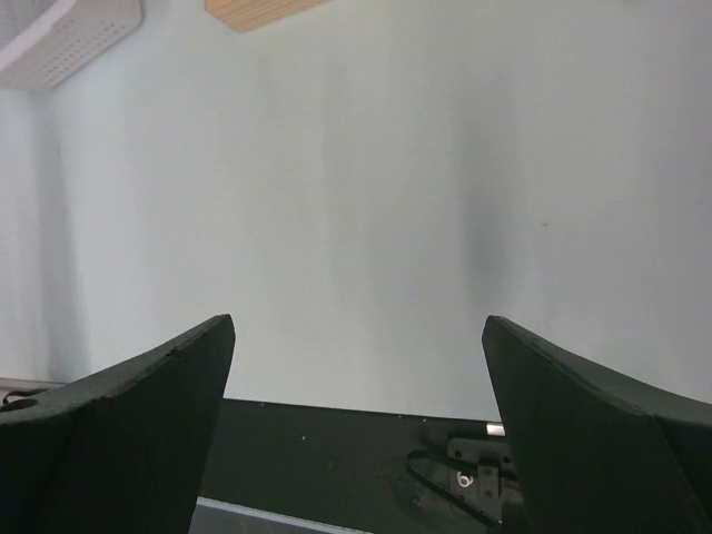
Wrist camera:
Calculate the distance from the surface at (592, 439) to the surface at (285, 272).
approximately 38.4 centimetres

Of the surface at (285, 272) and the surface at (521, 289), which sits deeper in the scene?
the surface at (285, 272)

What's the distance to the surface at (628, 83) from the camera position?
approximately 31.5 centimetres

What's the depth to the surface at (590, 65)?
approximately 32.3 centimetres

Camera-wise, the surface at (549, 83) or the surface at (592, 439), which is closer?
the surface at (592, 439)

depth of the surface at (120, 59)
approximately 51.5 centimetres

